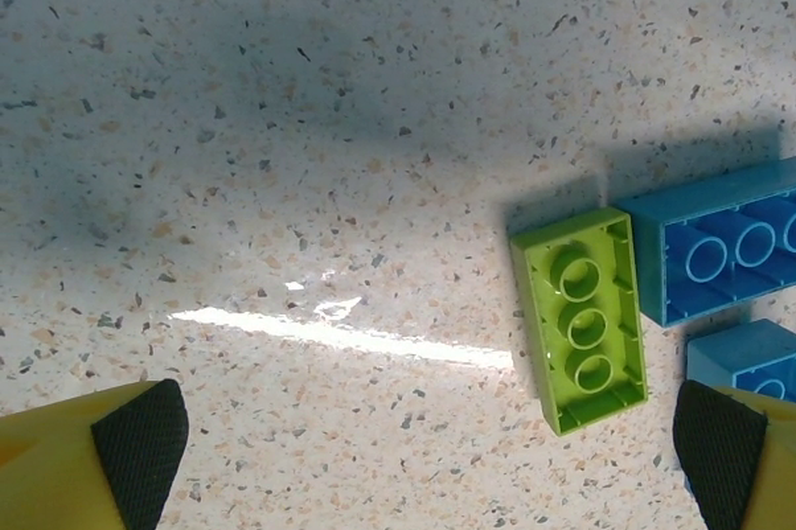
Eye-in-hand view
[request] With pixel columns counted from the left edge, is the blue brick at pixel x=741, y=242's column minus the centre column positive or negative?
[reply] positive
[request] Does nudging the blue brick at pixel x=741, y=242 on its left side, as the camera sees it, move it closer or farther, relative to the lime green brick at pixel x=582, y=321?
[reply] farther
